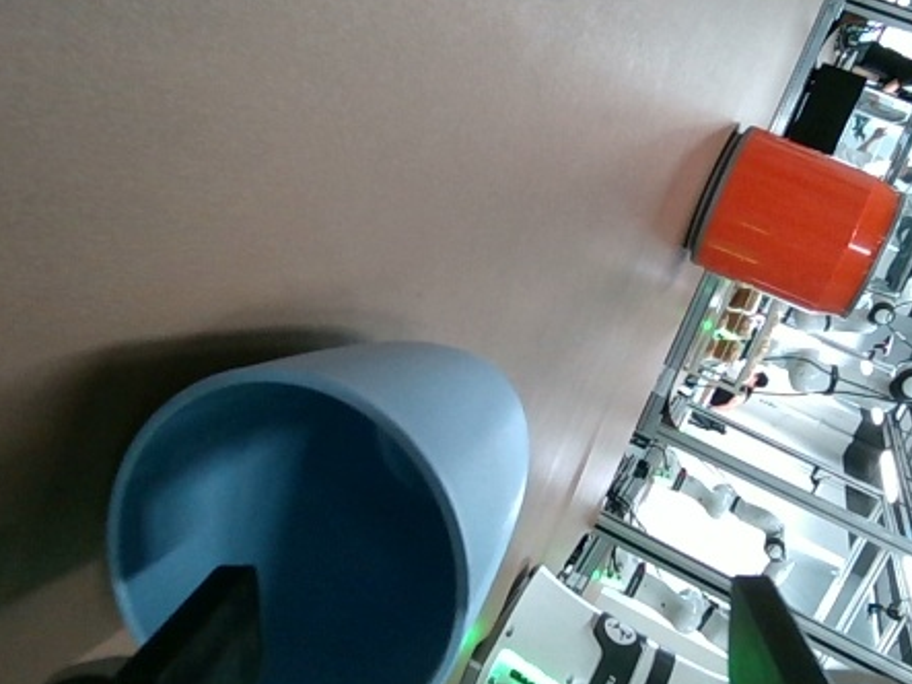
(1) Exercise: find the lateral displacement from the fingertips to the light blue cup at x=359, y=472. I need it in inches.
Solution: left 1.6 in
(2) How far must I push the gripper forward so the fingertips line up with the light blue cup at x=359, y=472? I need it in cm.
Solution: around 5.9 cm
